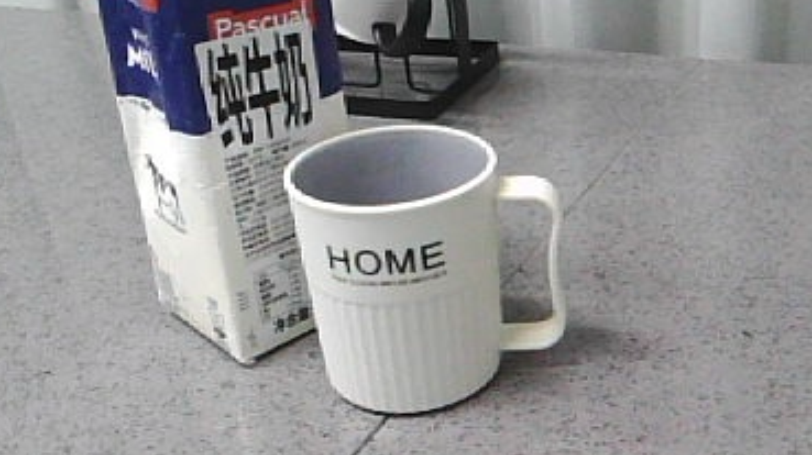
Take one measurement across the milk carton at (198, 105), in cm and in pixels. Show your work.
Actual size: about 9.2 cm
Opposite edges: (122, 116), (340, 87)
Apparent size = sqrt((340 - 122)^2 + (116 - 87)^2) = 220 px
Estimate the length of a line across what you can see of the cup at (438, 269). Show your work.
Actual size: about 11.4 cm
Opposite edges: (407, 126), (467, 397)
Apparent size = sqrt((467 - 407)^2 + (397 - 126)^2) = 278 px
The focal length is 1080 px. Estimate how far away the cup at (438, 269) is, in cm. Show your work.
Depth = focal length * actual size / apparent size = 1080 * 11.4 / 278 = 44.3 cm
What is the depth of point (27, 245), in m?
0.595
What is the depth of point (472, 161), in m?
0.437
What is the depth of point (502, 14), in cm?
87.8
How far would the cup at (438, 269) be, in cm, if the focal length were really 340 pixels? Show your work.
Depth = focal length * actual size / apparent size = 340 * 11.4 / 278 = 13.9 cm
